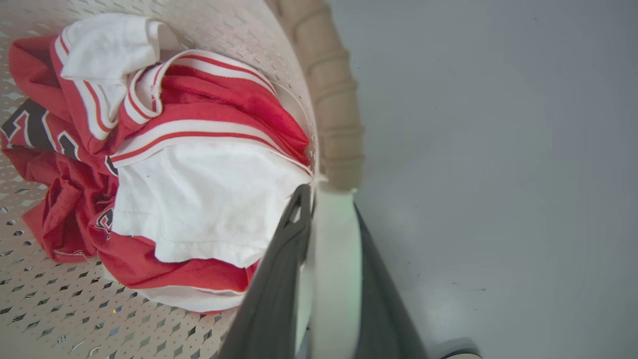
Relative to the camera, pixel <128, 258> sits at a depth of 18.9 centimetres.
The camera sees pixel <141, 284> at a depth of 19.2 centimetres.
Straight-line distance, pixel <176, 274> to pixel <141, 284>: 3.3 centimetres.
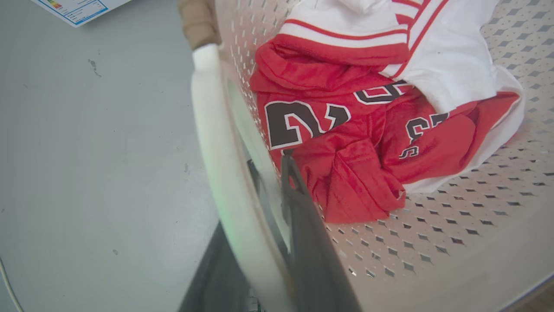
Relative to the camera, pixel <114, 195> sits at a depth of 45.4 centimetres.
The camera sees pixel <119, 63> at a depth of 43.4 centimetres.
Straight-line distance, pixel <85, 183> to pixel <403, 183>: 59.3 centimetres.
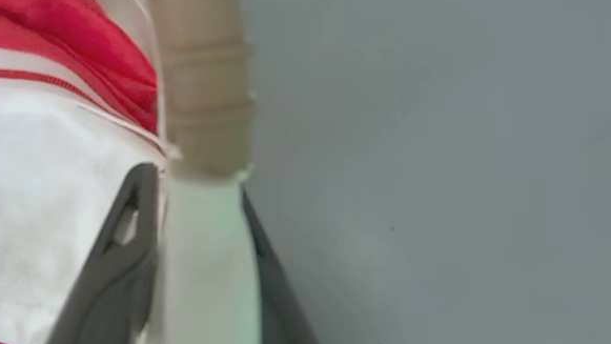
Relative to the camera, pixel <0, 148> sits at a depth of 13.9 centimetres.
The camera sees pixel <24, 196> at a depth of 14.3 centimetres.
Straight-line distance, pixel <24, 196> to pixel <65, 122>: 2.7 centimetres.
